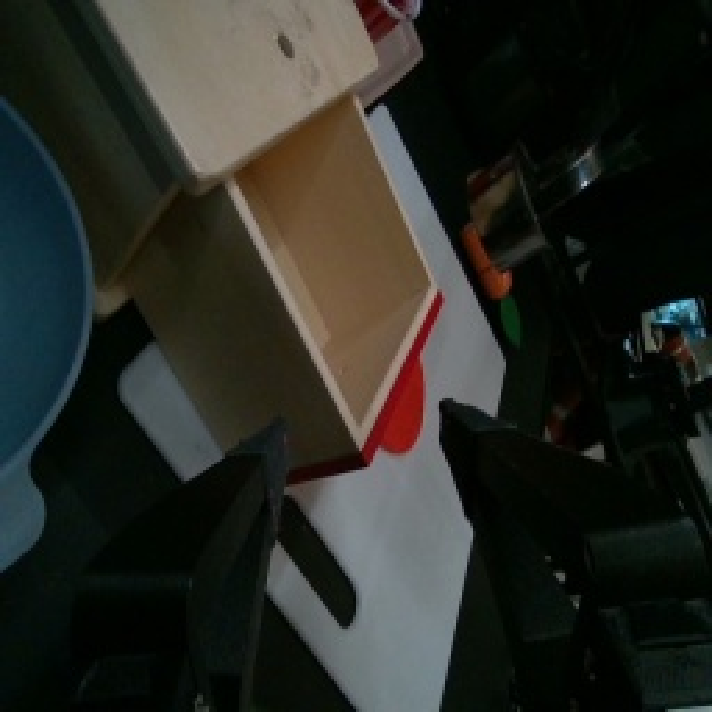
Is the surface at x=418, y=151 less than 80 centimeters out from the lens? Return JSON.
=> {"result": true}
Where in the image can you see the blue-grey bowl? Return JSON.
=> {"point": [31, 307]}
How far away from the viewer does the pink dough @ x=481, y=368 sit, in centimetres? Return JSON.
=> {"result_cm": null}
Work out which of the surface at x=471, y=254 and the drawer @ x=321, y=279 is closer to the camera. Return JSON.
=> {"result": "drawer @ x=321, y=279"}
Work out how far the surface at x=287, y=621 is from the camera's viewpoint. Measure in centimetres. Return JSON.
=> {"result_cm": 24.1}
